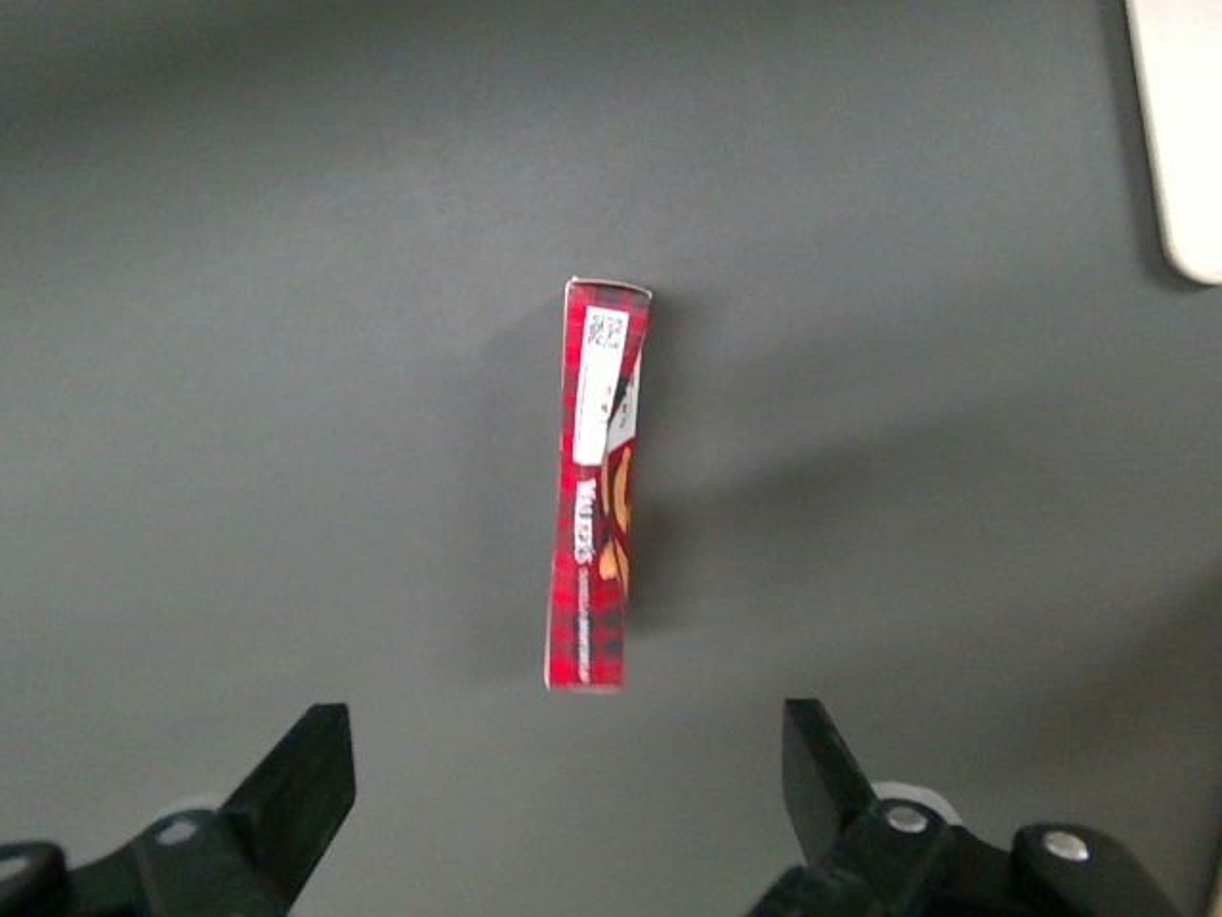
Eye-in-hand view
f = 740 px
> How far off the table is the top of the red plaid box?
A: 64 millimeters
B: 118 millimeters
B
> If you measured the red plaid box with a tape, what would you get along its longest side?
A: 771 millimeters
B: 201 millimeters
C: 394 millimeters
B
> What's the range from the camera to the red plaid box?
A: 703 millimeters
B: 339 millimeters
B
